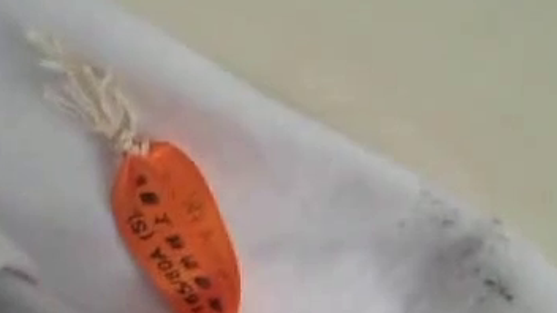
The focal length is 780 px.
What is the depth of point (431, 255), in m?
0.156
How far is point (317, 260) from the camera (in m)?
0.154
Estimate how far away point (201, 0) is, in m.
0.167
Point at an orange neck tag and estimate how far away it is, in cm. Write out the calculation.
Pixel: (166, 212)
Endpoints: (113, 205), (191, 163)
Size in the image = √((191 − 113)² + (205 − 163)²) = 89 px
True size ≈ 1.7 cm
Distance = focal length × true size / size in the image = 780 × 1.7 / 89 = 14.9 cm
